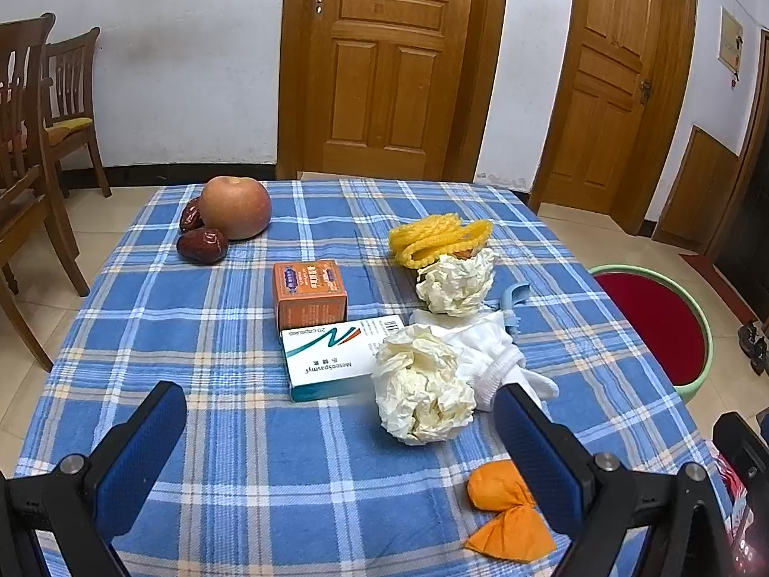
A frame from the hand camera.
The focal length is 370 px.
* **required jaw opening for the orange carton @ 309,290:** 5.0 centimetres
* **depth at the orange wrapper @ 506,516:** 15.8 centimetres
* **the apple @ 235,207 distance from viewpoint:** 34.3 centimetres
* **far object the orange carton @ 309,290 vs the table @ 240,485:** the orange carton
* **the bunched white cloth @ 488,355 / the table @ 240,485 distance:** 17.6 centimetres
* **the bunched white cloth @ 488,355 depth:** 22.7 centimetres
